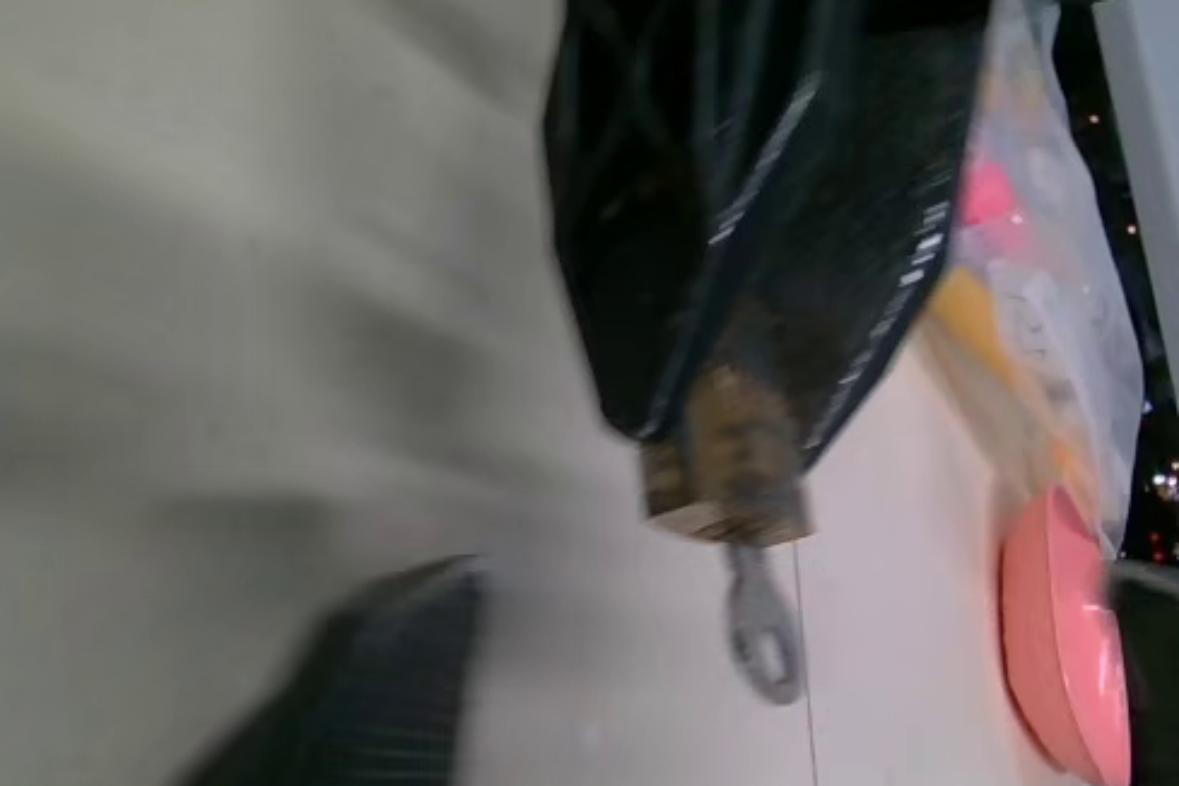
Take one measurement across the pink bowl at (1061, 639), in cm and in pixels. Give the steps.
True size ≈ 12.3 cm
Opposite edges: (1047, 493), (1074, 772)
Size in the image = √((1074 - 1047)² + (772 - 493)²) = 280 px
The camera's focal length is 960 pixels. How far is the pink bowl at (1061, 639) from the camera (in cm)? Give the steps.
Distance = focal length × true size / size in the image = 960 × 12.3 / 280 = 42.2 cm
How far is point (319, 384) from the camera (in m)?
0.148
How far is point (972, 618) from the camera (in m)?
0.423
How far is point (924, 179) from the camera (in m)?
0.087
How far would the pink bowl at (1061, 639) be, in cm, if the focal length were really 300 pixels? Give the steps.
Distance = focal length × true size / size in the image = 300 × 12.3 / 280 = 13.2 cm
